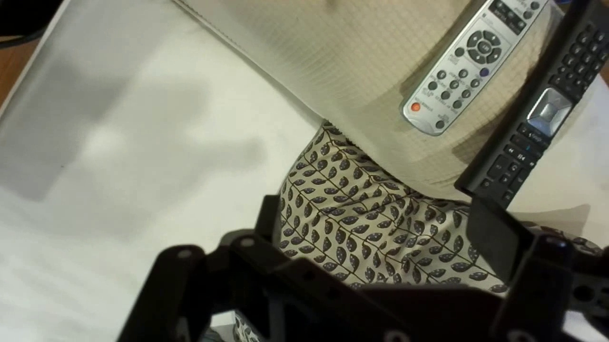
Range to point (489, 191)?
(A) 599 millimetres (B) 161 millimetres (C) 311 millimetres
C
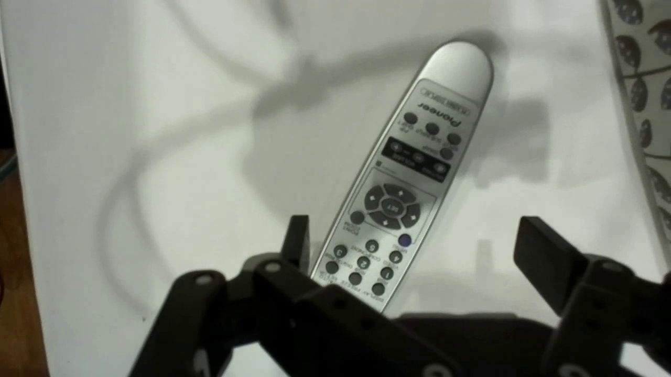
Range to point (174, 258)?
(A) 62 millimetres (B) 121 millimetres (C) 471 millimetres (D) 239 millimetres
D
